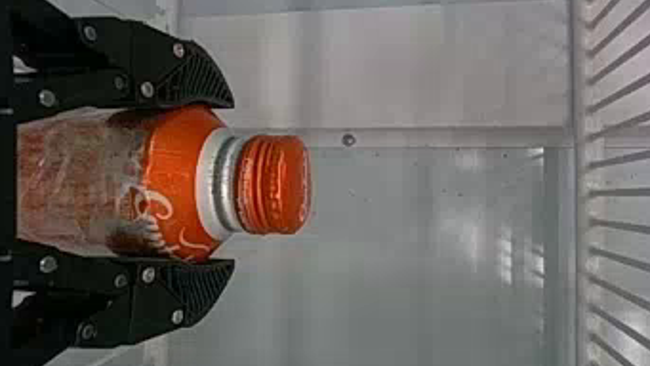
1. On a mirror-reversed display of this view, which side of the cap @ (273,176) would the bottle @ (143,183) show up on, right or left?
right
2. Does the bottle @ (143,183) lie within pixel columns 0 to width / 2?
yes
